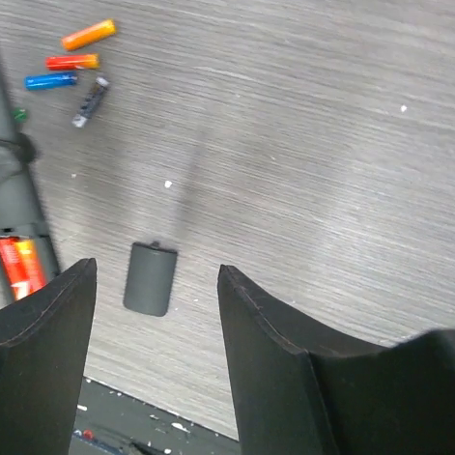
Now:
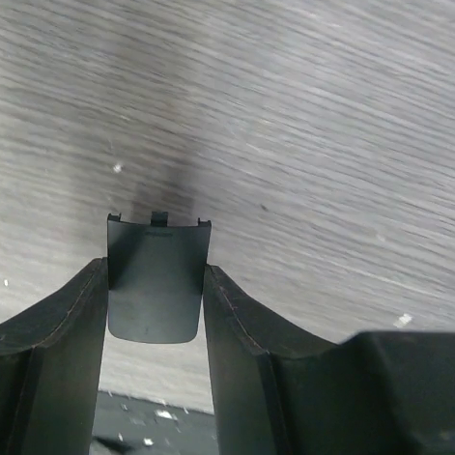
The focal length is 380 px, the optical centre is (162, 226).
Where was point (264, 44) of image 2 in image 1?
[215, 203]
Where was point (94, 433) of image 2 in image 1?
[132, 439]
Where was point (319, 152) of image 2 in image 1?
[249, 251]
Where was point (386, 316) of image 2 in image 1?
hidden
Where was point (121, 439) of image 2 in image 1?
[149, 445]
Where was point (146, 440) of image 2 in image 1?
[166, 450]
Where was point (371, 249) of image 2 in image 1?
hidden
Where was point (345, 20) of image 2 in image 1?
[249, 193]
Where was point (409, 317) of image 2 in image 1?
hidden
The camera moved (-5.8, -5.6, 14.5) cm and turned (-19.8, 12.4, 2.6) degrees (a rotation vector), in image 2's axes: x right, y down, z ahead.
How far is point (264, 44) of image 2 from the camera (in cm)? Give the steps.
Match in image 1: (215, 203)
Lens distortion: small
With the camera's turn undone = (215, 203) rotated by (19.8, -12.4, -2.6) degrees = (128, 62)
Disparity in x = 128 - 264 = -136 px
Pixels from centre = 128 - 162 = -34 px
Depth = (focal length * move right - pixels from centre * move ahead) / disparity = (380 * (-5.8) - (-34) * 14.5) / (-136) = (-2204 - (-493)) / (-136) = -1711 / (-136) = 12.6 cm
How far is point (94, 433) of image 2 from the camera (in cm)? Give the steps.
Match in image 1: (132, 439)
Lens distortion: small
With the camera's turn undone = (132, 439) rotated by (19.8, -12.4, -2.6) degrees = (61, 296)
Disparity in y = 296 - 433 = -137 px
Pixels from centre = 296 - 226 = 70 px
Depth = (focal length * move down - pixels from centre * move ahead) / disparity = (380 * (-5.6) - 70 * 14.5) / (-137) = (-2128 - 1015) / (-137) = -3143 / (-137) = 22.9 cm
